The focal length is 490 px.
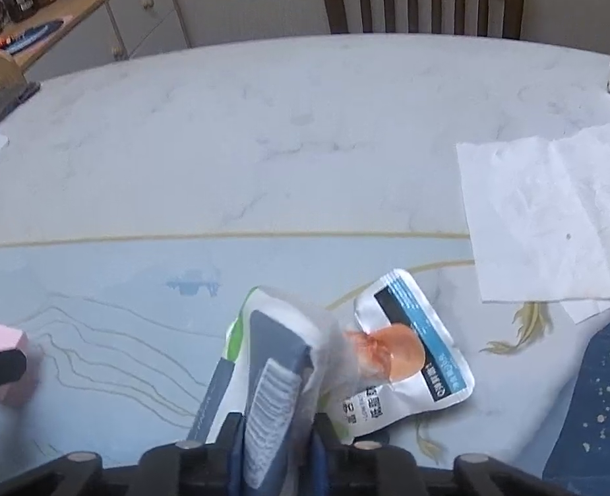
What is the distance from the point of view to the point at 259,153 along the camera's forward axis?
376 mm

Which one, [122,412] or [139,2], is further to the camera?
[139,2]

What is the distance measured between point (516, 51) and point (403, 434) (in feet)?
1.382

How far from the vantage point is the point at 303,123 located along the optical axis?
39.6 cm

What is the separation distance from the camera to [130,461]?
0.717 ft

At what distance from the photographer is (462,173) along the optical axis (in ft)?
1.080

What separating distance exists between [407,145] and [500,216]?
0.317 feet

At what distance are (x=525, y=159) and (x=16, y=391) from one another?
0.376 metres

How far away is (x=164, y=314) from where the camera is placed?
11.06 inches

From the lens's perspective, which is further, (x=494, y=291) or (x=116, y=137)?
(x=116, y=137)

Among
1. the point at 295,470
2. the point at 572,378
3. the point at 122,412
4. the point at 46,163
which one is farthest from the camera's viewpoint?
the point at 46,163

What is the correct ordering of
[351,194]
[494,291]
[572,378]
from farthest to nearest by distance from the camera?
1. [351,194]
2. [494,291]
3. [572,378]

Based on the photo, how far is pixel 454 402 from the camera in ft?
0.674

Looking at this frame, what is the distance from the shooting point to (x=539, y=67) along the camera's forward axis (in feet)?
1.411

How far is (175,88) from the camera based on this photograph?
0.483 m

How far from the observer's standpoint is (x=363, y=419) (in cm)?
21.2

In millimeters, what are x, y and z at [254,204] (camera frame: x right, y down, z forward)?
(-34, -30, 336)

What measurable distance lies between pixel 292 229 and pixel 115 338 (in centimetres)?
12.9

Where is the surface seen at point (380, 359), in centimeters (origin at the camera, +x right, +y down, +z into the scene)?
(3.6, 5.2, 22.6)

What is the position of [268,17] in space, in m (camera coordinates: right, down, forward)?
(-0.084, -0.575, 1.125)

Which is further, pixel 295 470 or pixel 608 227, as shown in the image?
pixel 608 227

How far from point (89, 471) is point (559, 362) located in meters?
0.227

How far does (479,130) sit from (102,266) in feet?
0.975
